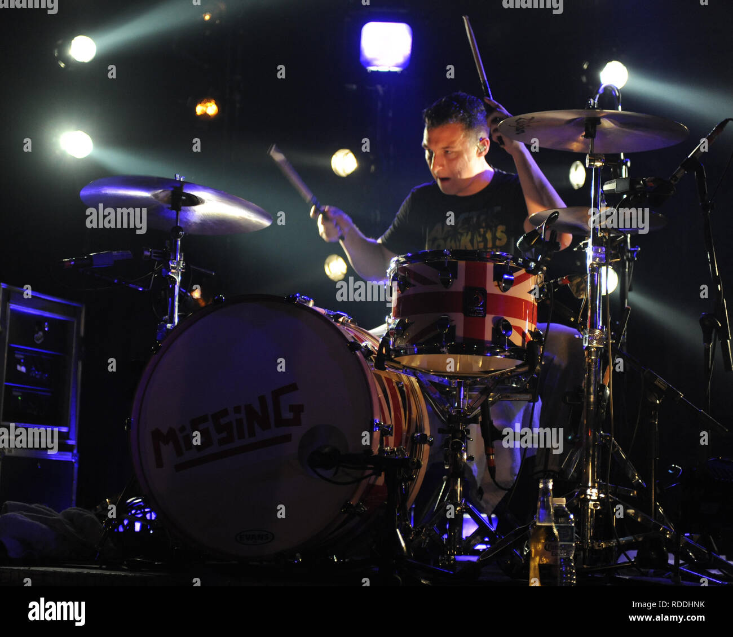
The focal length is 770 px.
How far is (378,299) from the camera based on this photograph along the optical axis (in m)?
5.30

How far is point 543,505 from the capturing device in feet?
8.27

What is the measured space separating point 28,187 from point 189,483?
9.74 feet

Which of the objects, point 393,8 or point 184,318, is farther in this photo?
point 393,8

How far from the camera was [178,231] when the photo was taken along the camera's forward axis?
3.62 meters

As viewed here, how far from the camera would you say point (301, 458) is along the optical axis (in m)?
2.66

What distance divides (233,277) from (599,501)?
341 cm

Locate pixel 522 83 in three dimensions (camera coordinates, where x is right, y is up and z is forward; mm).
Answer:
(1086, 1640, 5375)

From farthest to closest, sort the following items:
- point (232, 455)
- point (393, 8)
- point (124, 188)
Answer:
1. point (393, 8)
2. point (124, 188)
3. point (232, 455)

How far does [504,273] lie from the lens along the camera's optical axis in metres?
2.84

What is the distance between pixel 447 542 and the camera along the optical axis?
9.11 feet

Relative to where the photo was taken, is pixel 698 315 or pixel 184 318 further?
pixel 698 315

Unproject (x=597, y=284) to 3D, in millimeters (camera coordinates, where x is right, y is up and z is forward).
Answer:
(937, 138, 3131)

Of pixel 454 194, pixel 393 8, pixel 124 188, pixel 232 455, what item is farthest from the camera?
pixel 393 8

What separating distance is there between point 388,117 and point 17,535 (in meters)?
3.85

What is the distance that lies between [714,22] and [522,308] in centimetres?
315

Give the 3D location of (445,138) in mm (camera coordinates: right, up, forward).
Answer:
(440, 1000, 4281)

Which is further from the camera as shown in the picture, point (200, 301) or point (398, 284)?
point (200, 301)

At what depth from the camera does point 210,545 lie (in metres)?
2.69

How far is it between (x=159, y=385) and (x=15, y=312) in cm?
219

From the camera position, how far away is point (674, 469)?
3.22 metres

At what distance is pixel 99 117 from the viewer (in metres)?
5.13
